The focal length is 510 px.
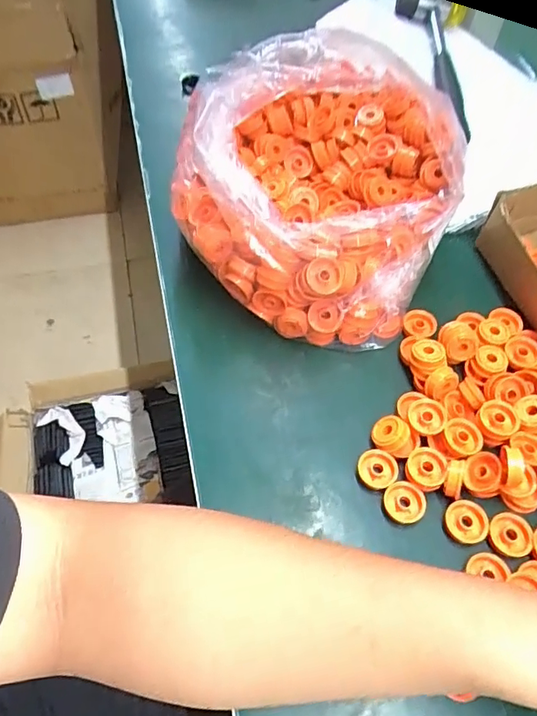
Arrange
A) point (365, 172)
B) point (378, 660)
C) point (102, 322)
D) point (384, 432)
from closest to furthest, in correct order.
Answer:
point (378, 660) < point (384, 432) < point (365, 172) < point (102, 322)

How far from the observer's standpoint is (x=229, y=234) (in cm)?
36.2

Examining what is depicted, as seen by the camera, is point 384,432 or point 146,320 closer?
point 384,432

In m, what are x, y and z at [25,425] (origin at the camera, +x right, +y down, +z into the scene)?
(-0.483, 0.134, 1.012)

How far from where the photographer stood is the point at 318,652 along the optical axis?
226 millimetres

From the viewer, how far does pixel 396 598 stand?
225 mm

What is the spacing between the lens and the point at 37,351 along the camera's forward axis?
4.517ft

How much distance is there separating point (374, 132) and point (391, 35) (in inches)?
11.10

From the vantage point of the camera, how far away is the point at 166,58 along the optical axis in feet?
2.082

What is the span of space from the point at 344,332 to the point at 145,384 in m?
0.745

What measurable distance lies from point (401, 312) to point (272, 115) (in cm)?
20.8

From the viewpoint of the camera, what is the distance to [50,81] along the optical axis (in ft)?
4.229

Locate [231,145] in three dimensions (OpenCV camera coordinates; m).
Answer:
(-0.025, -0.143, 0.344)

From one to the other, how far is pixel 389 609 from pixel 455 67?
1.595ft

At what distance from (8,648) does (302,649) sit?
0.447 feet

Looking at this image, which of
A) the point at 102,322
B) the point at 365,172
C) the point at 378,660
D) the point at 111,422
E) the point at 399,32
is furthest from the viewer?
the point at 102,322

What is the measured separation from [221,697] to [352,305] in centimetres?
24.8

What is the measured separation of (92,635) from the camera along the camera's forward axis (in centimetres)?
24.2

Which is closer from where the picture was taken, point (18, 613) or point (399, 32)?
point (18, 613)

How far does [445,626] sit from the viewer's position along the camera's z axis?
215mm

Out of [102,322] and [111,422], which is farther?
[102,322]

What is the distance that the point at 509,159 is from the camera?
553mm

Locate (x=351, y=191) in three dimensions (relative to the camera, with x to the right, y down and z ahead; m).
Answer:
(0.069, -0.139, 0.426)
